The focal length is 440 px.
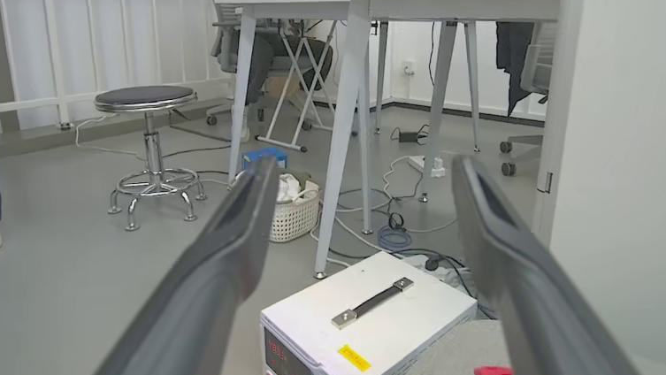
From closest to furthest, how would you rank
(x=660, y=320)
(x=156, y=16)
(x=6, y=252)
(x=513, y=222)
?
(x=513, y=222), (x=660, y=320), (x=6, y=252), (x=156, y=16)

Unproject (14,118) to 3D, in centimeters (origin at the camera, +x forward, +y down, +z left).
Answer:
(229.8, -37.4, 171.1)

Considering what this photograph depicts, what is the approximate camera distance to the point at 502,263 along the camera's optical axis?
7.7 cm

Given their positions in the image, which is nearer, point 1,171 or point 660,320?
point 660,320

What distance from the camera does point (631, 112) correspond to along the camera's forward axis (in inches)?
21.90

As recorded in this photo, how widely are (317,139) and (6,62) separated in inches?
65.34

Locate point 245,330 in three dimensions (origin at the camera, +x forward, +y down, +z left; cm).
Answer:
(104.8, 33.0, 20.3)

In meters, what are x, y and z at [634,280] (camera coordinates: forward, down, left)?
(0.625, 0.136, -0.440)

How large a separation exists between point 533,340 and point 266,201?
57 mm

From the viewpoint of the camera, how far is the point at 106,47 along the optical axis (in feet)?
8.20

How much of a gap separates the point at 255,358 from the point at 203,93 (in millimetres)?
2453

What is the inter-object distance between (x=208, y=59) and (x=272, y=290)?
2320mm

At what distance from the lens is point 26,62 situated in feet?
7.27

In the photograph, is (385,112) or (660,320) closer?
(660,320)

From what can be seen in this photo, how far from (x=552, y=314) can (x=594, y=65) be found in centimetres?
62.5

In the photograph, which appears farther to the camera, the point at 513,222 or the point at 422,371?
the point at 422,371

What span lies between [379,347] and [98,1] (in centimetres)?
254.4

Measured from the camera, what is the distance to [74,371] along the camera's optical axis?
3.068 feet

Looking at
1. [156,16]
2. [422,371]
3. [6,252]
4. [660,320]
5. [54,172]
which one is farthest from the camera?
[156,16]

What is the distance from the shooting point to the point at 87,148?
2448 mm

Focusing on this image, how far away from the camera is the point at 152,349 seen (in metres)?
0.06

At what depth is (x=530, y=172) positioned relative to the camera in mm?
2074

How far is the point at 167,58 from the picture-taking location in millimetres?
2809
